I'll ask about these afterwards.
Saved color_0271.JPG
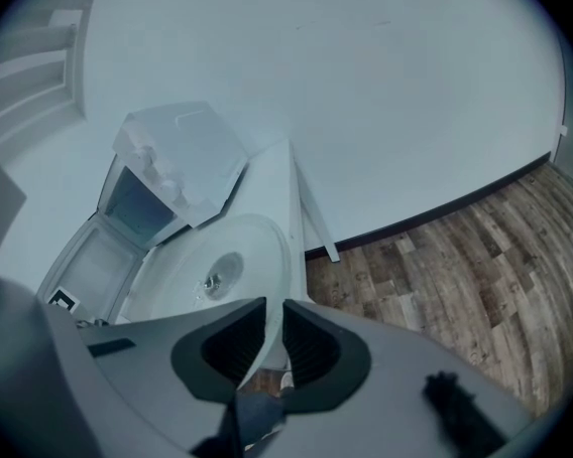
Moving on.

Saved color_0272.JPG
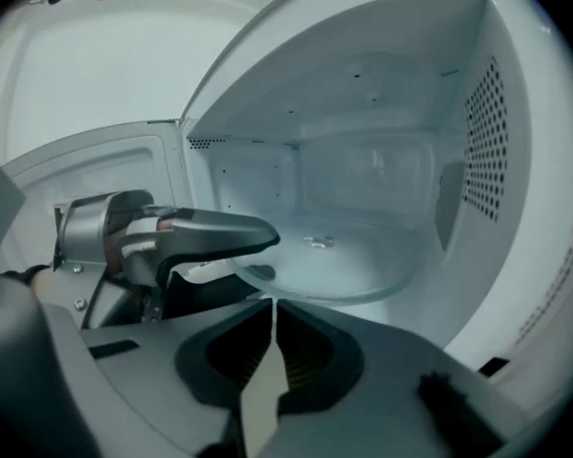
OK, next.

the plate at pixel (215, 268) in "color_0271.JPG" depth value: 0.19 m
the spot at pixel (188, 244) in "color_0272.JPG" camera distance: 0.08 m
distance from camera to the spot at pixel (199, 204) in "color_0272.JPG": 0.21 m
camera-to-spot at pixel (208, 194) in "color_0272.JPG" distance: 0.21 m
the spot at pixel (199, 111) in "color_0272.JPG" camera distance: 0.12 m
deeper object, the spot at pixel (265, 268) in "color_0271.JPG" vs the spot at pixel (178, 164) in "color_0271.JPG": the spot at pixel (178, 164) in "color_0271.JPG"
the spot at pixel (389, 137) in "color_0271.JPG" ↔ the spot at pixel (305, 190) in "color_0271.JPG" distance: 0.39 m
